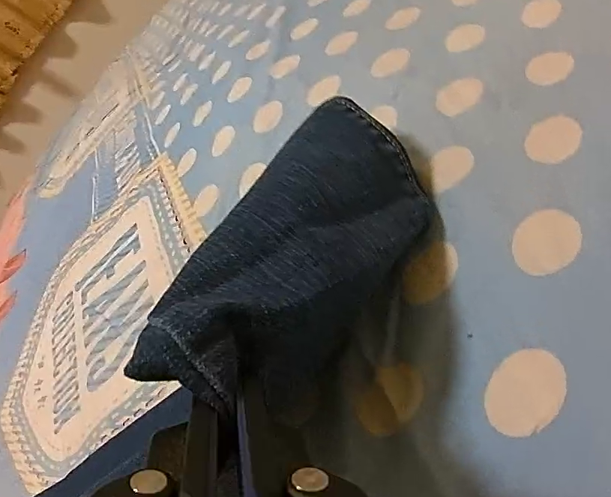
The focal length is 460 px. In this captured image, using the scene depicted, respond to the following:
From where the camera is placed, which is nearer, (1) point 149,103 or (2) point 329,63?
(2) point 329,63

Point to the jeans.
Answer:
(305,242)

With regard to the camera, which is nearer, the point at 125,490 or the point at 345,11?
the point at 125,490

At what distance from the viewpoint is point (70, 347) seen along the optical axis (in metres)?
0.404

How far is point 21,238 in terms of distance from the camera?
75.4 centimetres

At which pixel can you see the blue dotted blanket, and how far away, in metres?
[589, 128], 0.184 metres

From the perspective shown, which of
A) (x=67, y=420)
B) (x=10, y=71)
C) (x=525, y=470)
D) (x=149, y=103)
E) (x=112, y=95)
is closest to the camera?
(x=525, y=470)

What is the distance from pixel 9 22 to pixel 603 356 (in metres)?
2.137

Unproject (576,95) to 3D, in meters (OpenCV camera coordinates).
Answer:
(0.142, -0.077, 0.196)

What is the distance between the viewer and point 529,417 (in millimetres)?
145

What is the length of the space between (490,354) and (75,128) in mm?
1038

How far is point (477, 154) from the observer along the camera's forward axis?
0.731ft

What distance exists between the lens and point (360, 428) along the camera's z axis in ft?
0.614

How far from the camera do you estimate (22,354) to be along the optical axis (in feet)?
1.566

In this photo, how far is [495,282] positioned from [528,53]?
0.472 feet

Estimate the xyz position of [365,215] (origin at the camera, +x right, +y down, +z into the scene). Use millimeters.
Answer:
(26, -14, 198)

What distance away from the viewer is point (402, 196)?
0.682ft

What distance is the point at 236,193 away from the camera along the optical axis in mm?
353

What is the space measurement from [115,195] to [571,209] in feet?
1.657
